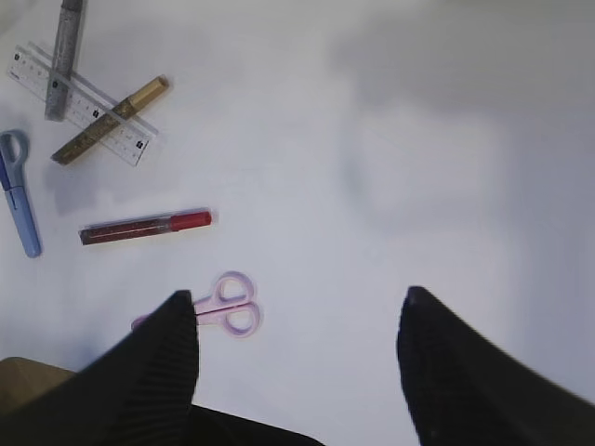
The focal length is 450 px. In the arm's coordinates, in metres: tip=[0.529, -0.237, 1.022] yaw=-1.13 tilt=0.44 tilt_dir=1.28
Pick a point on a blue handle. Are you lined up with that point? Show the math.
Blue handle: pixel (15, 195)
Going straight down, the gripper lands at: (391, 198)
Offset right in the picture ≈ -0.355 m
Offset up in the picture ≈ -0.010 m
Picture right, in the arm's axes = (cos(yaw), sin(yaw)) = (cos(-1.13), sin(-1.13)) = (0.427, -0.904)
Picture up, in the arm's axes = (-sin(yaw), cos(yaw)) = (0.904, 0.427)
Move = offset right * picture right + offset up * picture up = -0.355 * (0.427, -0.904) + (-0.010) * (0.904, 0.427) = (-0.161, 0.317) m
Goal = tip + move = (0.529, -0.237) + (-0.161, 0.317) = (0.368, 0.080) m
Distance to move = sqrt((-0.161)^2 + 0.317^2) = 0.356 m
Lined up (within 0.02 m)? 0.356 >= 0.02, so no
